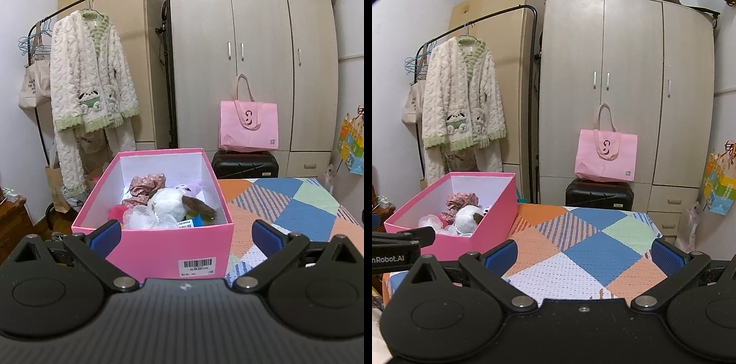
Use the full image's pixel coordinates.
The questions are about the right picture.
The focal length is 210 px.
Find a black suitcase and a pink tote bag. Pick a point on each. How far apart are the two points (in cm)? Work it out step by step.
Black suitcase: at (599, 196), depth ≈ 105.2 cm
Pink tote bag: at (606, 157), depth ≈ 107.6 cm
Gap across the image ≈ 20.7 cm
Depth gap = 107.6 - 105.2 = 2.4 cm
Straight-line distance = √(gap across the image² + depth gap²) = √(20.7² + 2.4²) = 20.8 cm
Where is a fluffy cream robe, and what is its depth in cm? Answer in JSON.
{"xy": [461, 98], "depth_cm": 86.5}
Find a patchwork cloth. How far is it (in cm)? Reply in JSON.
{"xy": [587, 252], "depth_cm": 41.4}
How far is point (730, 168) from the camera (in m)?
0.792
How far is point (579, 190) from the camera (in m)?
1.077
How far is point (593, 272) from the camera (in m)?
0.361
